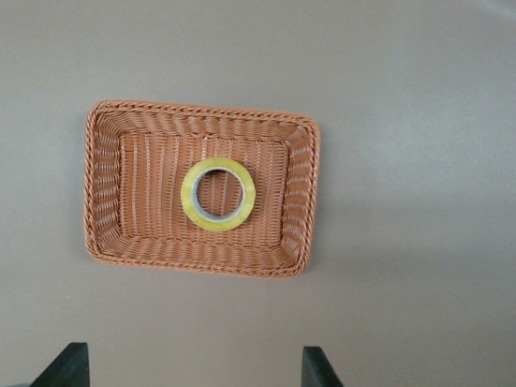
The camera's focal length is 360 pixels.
The straight-line distance between the gripper tips and the tape roll at pixel (207, 220) is 404 millimeters.
